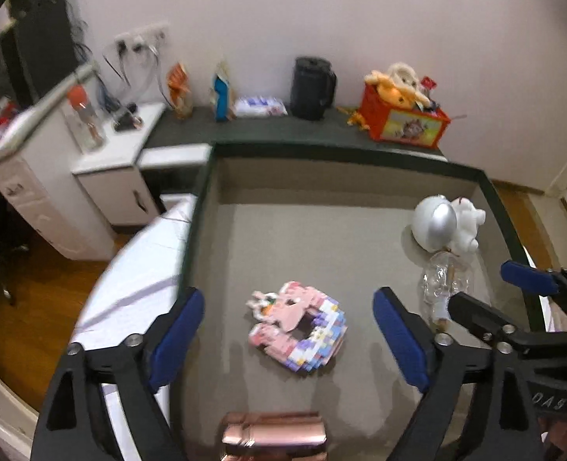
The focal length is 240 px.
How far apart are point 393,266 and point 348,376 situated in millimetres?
98

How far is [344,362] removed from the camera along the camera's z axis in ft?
0.48

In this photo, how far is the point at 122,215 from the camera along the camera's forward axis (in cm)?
85.4

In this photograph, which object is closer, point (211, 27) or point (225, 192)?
point (225, 192)

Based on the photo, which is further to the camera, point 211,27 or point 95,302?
point 211,27

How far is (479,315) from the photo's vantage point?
0.303ft

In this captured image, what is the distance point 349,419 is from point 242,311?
0.361ft

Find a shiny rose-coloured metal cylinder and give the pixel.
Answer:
(273,442)

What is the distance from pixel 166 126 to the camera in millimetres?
777

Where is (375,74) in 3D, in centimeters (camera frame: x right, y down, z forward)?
(31.2, -52.3, 64.6)

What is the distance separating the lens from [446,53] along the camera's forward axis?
2.118ft

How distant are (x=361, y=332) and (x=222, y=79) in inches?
31.74

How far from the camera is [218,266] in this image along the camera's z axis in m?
0.18

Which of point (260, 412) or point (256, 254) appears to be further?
point (256, 254)

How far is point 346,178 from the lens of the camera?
0.681 ft

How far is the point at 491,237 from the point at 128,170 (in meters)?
0.89

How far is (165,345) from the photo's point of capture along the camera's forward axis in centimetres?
7.0

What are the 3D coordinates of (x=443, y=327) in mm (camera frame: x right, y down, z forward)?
(124, 76, 146)
